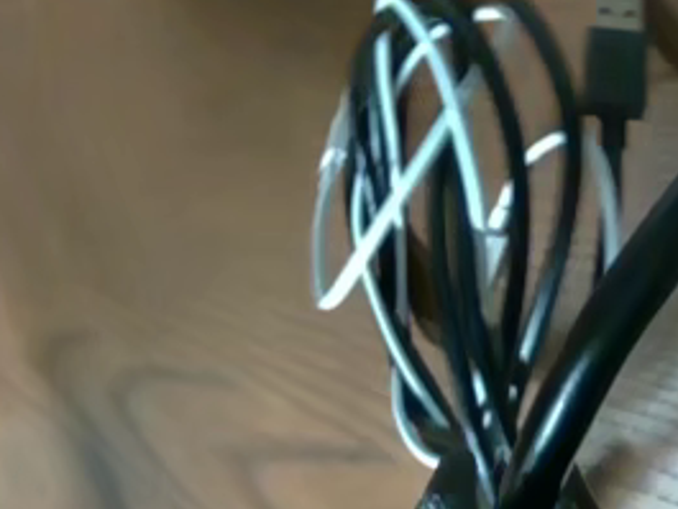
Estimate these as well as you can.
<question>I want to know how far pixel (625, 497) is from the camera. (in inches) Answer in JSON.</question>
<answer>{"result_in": 9}</answer>
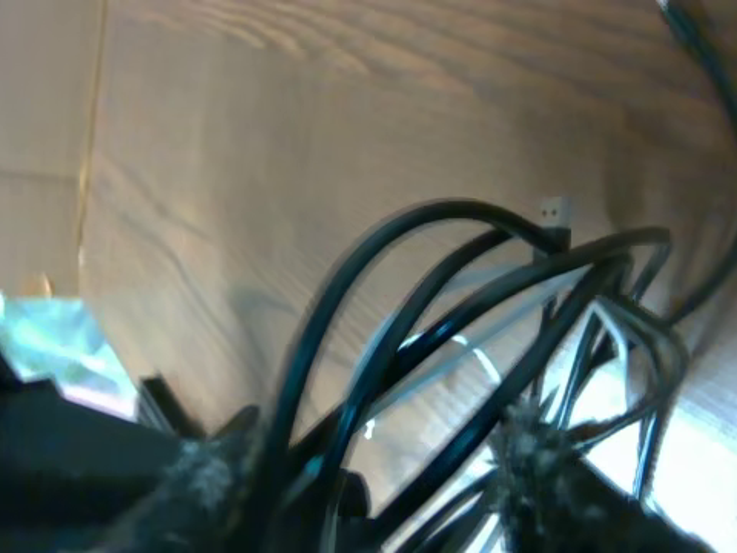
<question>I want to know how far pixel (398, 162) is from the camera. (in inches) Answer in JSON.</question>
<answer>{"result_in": 12}</answer>
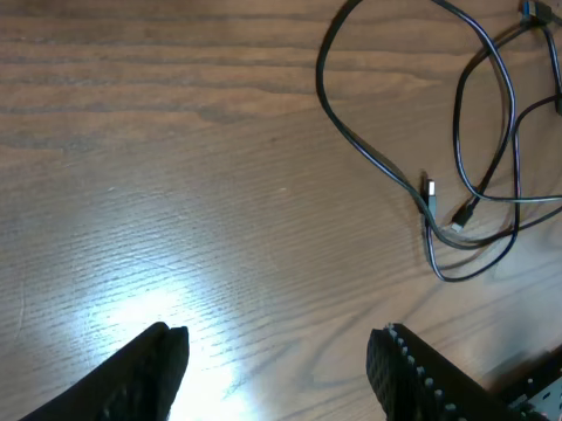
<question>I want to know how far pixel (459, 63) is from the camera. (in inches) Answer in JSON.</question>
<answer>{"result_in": 13}</answer>
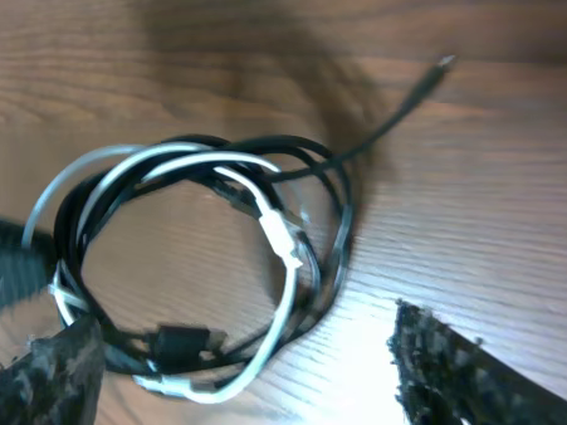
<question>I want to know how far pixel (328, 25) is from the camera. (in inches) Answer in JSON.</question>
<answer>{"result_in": 9}</answer>
